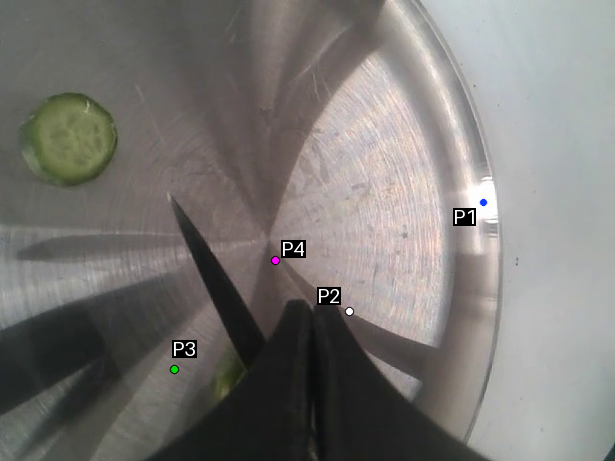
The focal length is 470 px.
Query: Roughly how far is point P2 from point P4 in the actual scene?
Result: About 1.7 inches, straight-line.
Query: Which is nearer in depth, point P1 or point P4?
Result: It's point P4.
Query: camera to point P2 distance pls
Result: 7.8 inches.
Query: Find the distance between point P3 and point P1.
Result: Roughly 7.0 inches in a straight line.
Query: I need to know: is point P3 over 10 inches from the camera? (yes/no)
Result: no
